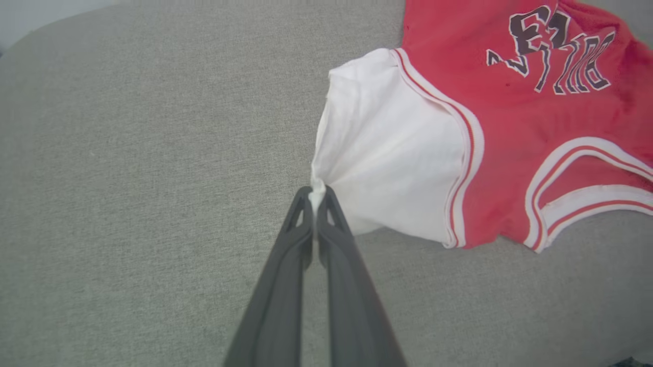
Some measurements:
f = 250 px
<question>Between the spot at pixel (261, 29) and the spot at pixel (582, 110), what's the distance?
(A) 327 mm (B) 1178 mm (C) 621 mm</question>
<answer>(A)</answer>
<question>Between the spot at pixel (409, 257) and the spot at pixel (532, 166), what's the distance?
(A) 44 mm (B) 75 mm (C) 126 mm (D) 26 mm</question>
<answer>(C)</answer>
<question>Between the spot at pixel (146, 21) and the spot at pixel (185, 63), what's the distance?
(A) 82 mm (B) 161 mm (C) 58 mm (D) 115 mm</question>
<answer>(D)</answer>
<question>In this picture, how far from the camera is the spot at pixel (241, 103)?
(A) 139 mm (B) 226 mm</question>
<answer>(B)</answer>
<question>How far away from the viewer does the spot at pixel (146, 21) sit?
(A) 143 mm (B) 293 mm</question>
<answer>(B)</answer>
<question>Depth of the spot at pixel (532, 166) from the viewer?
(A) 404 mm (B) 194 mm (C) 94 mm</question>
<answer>(B)</answer>
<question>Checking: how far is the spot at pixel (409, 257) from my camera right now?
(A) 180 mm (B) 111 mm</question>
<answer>(A)</answer>
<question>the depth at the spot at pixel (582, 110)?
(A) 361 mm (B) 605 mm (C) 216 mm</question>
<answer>(C)</answer>
